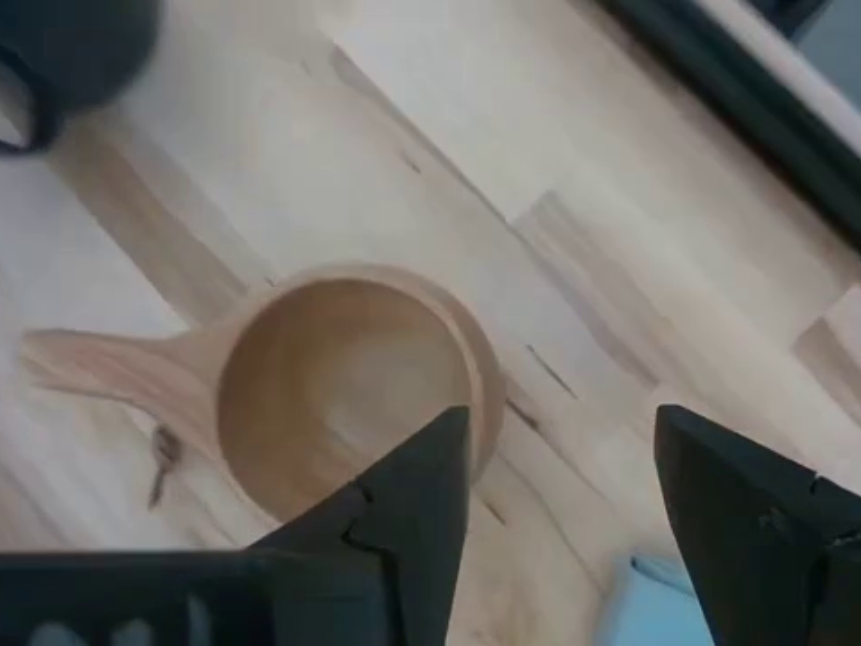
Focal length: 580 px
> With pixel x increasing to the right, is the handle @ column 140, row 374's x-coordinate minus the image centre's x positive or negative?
Negative.
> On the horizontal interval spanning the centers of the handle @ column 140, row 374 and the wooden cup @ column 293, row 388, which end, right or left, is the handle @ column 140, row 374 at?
Left.
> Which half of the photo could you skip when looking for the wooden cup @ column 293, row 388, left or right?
Right.
